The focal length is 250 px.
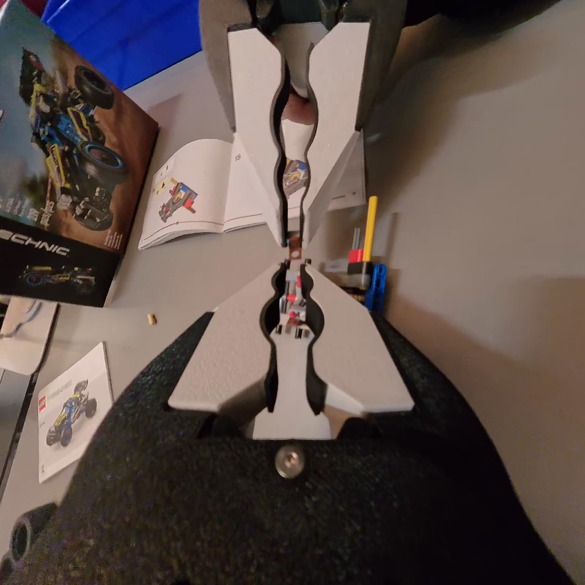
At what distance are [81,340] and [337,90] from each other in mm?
377

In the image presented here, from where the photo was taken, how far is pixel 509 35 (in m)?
0.164

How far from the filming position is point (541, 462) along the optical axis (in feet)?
0.379

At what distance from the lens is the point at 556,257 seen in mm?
130

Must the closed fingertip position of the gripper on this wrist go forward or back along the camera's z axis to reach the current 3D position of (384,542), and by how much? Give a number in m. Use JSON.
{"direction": "back", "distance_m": 0.113}

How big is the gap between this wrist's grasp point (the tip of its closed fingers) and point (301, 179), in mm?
104

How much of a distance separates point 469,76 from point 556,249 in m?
0.133

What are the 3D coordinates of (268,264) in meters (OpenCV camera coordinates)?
(-0.021, -0.024, 0.211)

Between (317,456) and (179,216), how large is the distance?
0.252 m

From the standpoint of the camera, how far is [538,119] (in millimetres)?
146

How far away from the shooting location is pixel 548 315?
0.413 ft

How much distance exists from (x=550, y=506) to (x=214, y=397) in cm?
16.1

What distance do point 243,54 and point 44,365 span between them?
43.4 centimetres

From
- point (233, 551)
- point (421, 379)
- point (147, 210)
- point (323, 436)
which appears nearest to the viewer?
point (233, 551)

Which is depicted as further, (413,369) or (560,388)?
(560,388)

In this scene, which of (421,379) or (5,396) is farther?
(5,396)

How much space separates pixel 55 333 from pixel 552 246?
0.516m

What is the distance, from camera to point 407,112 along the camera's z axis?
18.4 centimetres

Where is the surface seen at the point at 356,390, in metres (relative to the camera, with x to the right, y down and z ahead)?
(0.018, 0.027, 0.068)

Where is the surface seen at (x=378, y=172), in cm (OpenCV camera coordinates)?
(6.4, -9.0, 18.4)

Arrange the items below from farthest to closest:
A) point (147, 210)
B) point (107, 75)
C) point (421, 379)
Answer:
1. point (107, 75)
2. point (147, 210)
3. point (421, 379)

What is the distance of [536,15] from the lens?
0.159m

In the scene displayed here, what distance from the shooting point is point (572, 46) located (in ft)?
0.480

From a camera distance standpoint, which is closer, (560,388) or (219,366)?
(219,366)

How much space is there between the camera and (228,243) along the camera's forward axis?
23.6cm

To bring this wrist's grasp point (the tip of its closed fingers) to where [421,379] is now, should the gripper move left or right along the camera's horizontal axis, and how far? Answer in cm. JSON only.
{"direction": "right", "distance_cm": 3.7}

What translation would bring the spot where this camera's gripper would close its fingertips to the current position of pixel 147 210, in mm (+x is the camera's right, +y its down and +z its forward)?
(-178, -86, 149)
